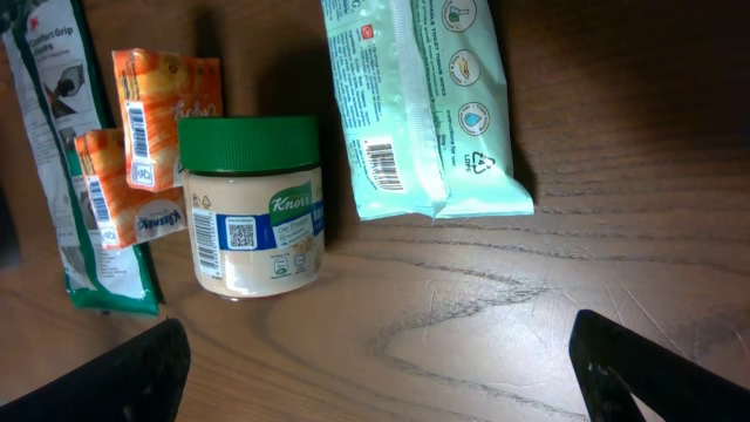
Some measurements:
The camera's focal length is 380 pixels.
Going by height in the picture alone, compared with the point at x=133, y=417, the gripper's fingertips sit higher.
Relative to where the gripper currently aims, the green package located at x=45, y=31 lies 257 mm left and 76 mm up.
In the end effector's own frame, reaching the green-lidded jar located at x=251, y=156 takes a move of 51 mm left, 25 mm up and 82 mm forward.
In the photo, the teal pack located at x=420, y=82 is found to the right of the gripper.
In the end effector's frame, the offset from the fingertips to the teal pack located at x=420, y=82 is 19 mm right, 54 mm up and 86 mm forward.
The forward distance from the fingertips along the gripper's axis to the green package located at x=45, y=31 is 252 mm.
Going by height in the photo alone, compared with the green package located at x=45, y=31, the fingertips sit lower.
